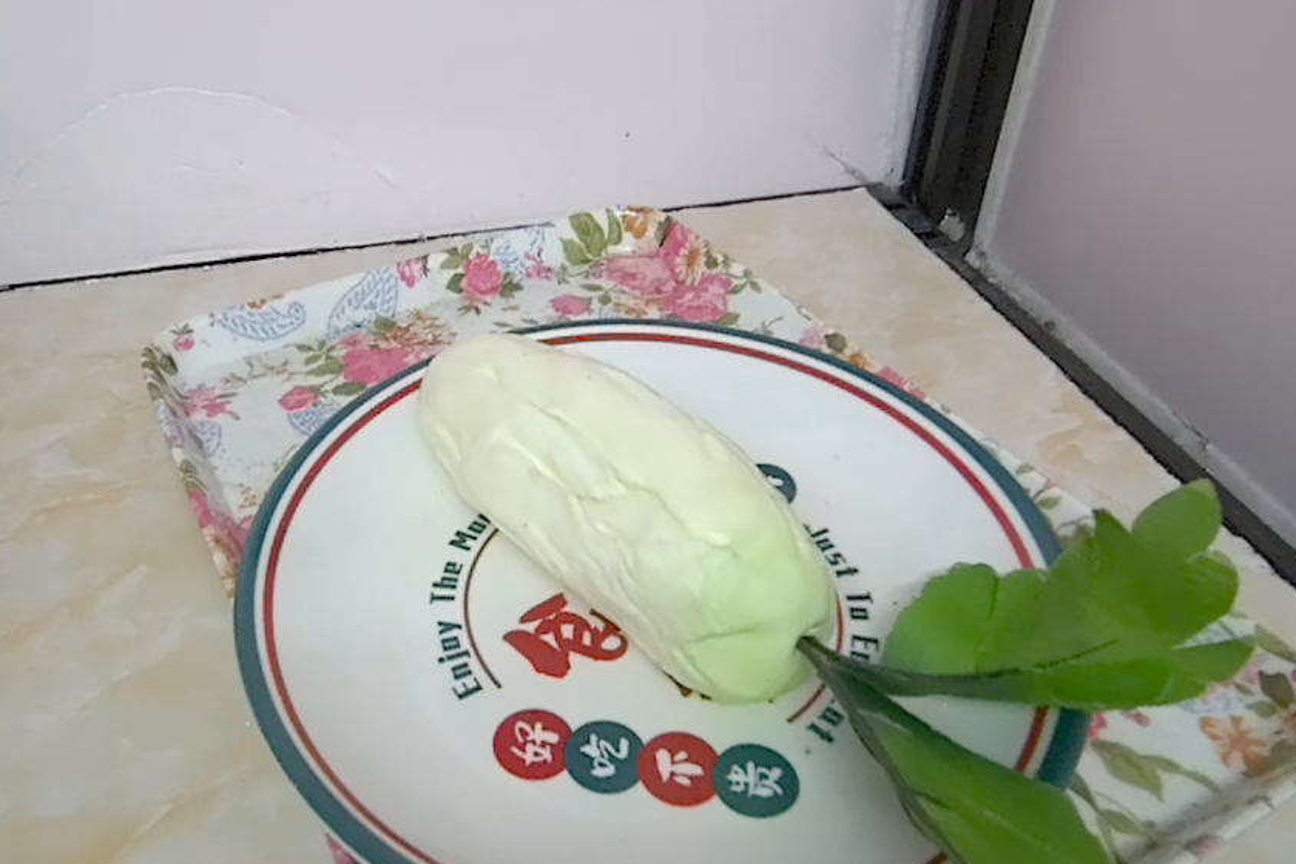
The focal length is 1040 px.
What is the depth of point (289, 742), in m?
0.223
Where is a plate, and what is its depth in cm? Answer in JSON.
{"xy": [641, 826], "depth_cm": 22.7}
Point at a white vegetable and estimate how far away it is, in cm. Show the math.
Location: (621, 491)
Opposite edges: (565, 587), (699, 422)
Size in pixels = sqrt((699 - 565)^2 + (587 - 422)^2) = 213 px
Actual size: about 5.0 cm
Distance from the camera = focal length * actual size / size in pixels = 1040 * 5.0 / 213 = 24.4 cm
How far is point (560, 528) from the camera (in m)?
0.260
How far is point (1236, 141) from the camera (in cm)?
38.0
